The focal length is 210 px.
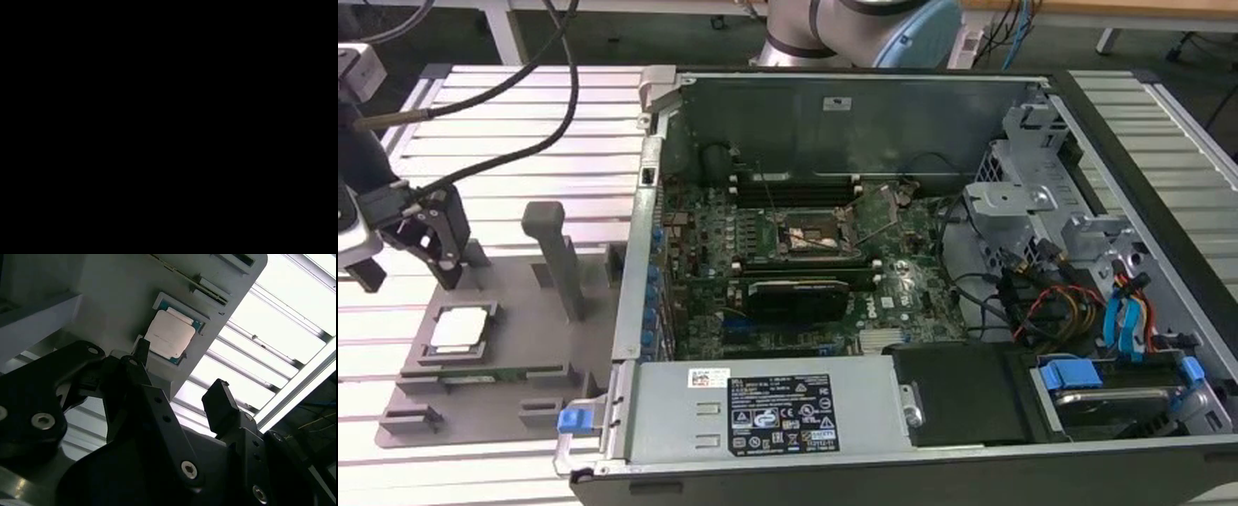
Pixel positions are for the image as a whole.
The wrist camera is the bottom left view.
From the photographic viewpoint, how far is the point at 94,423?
0.997ft

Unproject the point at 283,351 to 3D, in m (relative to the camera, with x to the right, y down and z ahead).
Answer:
(0.136, -0.031, 0.240)

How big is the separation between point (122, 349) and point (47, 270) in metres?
0.103

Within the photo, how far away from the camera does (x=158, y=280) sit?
0.198m

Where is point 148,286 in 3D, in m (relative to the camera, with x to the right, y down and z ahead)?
(-0.018, -0.090, 0.201)

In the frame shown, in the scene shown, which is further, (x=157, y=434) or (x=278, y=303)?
(x=278, y=303)

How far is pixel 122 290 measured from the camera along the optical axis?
0.667 ft

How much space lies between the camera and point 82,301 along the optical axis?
210 millimetres

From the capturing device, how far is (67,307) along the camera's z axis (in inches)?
7.49

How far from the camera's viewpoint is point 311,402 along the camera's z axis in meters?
1.238

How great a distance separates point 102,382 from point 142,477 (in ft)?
0.178

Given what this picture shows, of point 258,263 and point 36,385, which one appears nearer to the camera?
point 36,385

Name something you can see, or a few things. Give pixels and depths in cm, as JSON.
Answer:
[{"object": "cpu", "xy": [170, 335], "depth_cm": 21.0}]

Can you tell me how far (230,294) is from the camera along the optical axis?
20.1 cm

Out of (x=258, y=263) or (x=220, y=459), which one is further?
(x=258, y=263)

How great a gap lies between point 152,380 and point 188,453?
0.176 metres

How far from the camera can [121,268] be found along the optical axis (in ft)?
0.635

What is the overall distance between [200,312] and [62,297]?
0.428 feet
